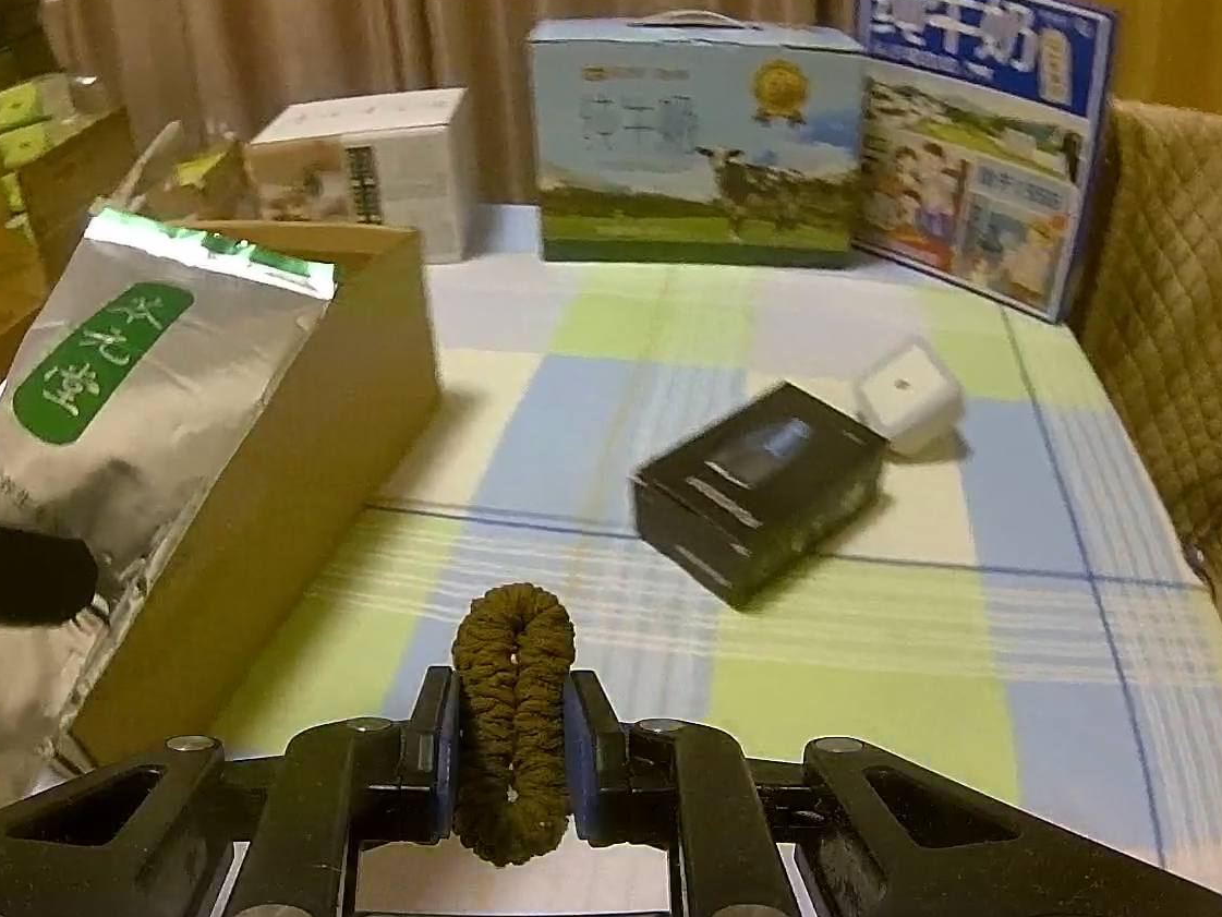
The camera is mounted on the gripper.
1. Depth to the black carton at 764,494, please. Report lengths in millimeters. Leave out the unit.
392
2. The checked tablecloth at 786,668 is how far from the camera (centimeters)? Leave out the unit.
36.3
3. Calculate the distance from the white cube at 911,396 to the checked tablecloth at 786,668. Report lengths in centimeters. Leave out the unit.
20.4
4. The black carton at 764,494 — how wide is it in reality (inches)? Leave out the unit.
3.5
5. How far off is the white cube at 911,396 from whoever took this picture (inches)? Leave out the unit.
17.8
